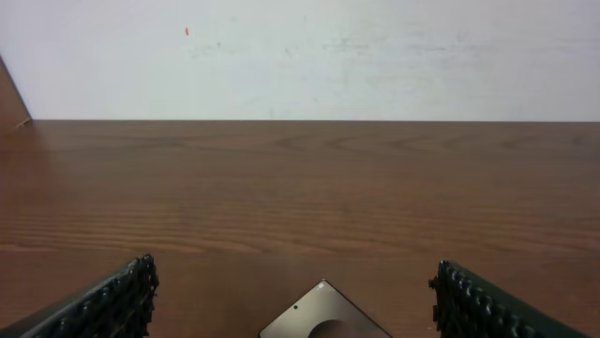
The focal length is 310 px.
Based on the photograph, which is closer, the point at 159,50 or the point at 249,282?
the point at 249,282

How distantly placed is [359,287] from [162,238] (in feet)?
0.711

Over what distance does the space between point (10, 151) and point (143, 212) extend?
0.323 meters

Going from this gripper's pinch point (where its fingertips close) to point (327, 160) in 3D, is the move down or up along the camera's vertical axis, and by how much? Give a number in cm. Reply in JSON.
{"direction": "up", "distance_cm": 4.8}

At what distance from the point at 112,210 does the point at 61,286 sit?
110mm

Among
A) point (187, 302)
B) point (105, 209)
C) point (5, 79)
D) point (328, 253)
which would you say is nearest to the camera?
point (187, 302)

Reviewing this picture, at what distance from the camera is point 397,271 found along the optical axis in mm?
300

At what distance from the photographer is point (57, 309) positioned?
2.52 inches

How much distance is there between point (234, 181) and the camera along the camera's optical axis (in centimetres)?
42.9

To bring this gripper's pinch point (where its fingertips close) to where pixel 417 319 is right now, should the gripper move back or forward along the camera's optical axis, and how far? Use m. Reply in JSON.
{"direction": "forward", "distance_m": 0.162}

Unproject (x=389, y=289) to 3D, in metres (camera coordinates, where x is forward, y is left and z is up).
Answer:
(0.283, -0.081, -0.112)

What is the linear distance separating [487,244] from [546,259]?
5.6cm

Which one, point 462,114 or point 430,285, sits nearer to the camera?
point 430,285

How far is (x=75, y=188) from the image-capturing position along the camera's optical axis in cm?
41.2

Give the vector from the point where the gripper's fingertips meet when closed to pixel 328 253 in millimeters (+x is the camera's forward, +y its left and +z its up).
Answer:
(225, -28, -54)

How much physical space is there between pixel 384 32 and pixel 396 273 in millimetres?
419

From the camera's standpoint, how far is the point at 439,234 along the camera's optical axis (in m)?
0.345

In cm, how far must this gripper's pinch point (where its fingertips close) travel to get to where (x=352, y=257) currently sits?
23.2

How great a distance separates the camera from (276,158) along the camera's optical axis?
0.488m

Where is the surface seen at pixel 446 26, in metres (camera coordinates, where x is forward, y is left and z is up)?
(0.530, -0.252, 0.250)

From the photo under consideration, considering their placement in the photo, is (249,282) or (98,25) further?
(98,25)

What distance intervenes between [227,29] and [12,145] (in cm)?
41.6

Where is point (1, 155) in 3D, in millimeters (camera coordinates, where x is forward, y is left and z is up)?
(485, 484, 22)

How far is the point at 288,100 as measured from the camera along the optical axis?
595 millimetres

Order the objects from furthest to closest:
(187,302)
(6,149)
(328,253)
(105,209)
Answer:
(6,149)
(105,209)
(328,253)
(187,302)

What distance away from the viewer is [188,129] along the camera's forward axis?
0.579 m

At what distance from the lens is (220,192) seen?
1.343 feet
